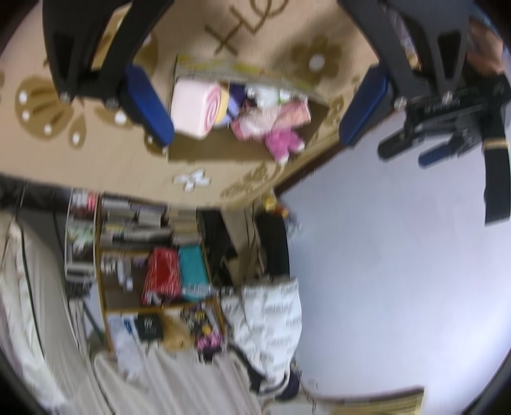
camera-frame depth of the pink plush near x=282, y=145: 34.1 centimetres
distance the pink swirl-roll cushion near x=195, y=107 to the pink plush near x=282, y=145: 17.6 centimetres
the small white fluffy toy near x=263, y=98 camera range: 28.2 centimetres
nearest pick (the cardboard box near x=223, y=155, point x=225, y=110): point x=225, y=110
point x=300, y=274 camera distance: 134.0 centimetres
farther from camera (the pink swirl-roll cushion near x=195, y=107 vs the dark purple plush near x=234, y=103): the dark purple plush
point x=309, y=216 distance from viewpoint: 136.8 centimetres
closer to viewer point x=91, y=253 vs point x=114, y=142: point x=114, y=142
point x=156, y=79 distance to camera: 25.1 centimetres
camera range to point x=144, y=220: 106.4 centimetres
